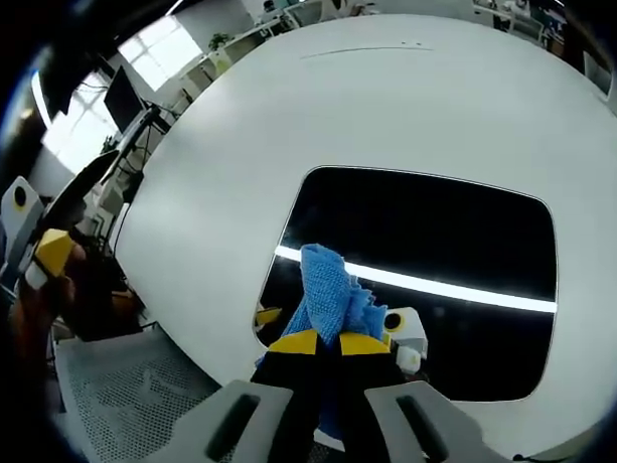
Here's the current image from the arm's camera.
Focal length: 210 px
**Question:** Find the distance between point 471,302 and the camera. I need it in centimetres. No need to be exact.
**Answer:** approx. 10 centimetres

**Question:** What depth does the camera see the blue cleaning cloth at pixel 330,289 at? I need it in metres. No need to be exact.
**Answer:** approx. 0.11 metres

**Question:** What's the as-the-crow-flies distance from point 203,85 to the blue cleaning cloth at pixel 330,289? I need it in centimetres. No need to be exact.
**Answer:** approx. 509 centimetres

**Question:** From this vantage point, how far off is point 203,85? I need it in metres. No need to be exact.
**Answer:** approx. 3.34 metres

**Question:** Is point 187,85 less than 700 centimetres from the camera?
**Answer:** yep

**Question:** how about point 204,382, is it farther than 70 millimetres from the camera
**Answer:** yep

